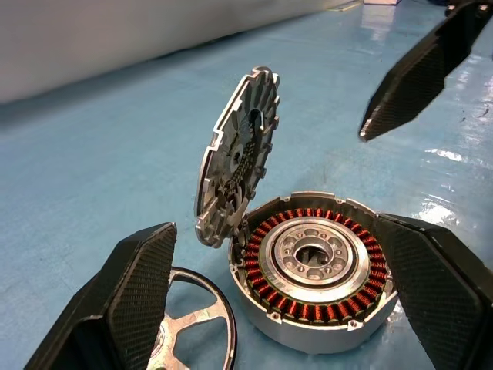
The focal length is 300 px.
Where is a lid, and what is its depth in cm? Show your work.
Location: (239, 149)
Edge pixels: (211, 245), (262, 67)
Size in pixels = √((262 - 211)² + (245 - 67)²) = 185 px
Actual size ≈ 7.6 cm
Distance from the camera = focal length · actual size / size in pixels = 300 · 7.6 / 185 = 12.3 cm
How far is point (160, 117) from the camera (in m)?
0.327
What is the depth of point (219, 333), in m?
0.152
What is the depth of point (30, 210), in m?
0.225
